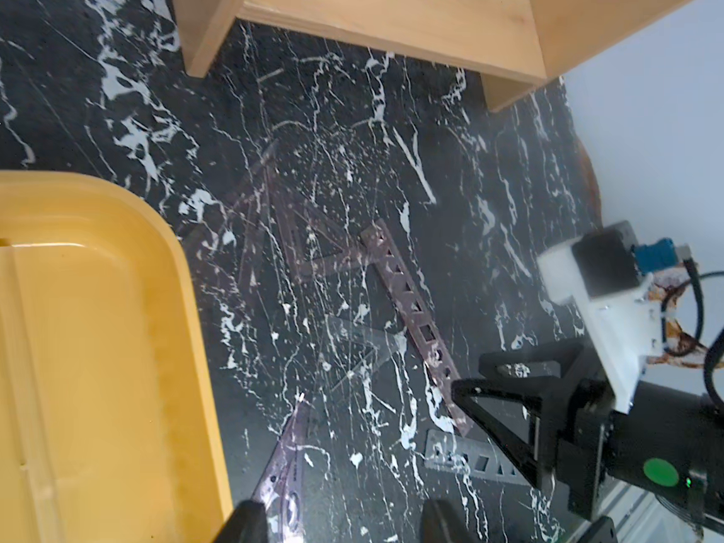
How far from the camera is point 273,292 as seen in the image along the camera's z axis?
31.0 centimetres

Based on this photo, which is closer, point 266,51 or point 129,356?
point 129,356

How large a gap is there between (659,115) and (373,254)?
494mm

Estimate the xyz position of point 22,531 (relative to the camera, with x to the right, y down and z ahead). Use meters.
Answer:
(-0.170, 0.123, 0.202)

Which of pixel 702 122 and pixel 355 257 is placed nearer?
pixel 355 257

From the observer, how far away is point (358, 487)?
32.7cm

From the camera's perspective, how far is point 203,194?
29.0 centimetres

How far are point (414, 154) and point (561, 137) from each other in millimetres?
306

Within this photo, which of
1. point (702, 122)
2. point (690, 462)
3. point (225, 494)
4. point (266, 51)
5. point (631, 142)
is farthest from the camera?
point (631, 142)

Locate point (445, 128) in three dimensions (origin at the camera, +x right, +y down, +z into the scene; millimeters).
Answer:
(88, -143, 460)

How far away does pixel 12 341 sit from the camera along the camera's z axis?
21.2cm

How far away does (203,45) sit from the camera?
10.66 inches

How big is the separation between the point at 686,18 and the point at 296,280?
24.07 inches

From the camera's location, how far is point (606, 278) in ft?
0.778

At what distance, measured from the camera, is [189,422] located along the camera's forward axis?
22.4 centimetres

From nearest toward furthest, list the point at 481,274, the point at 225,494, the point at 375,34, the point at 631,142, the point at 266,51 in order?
the point at 225,494 → the point at 375,34 → the point at 266,51 → the point at 481,274 → the point at 631,142

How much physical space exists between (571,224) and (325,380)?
0.438 metres

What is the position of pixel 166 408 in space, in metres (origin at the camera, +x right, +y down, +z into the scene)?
(-0.118, 0.077, 0.248)

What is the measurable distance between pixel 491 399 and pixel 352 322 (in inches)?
4.71

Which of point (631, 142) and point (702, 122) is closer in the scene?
point (702, 122)

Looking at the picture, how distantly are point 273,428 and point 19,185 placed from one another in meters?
0.199

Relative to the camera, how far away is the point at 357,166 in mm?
378

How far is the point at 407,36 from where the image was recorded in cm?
32.6
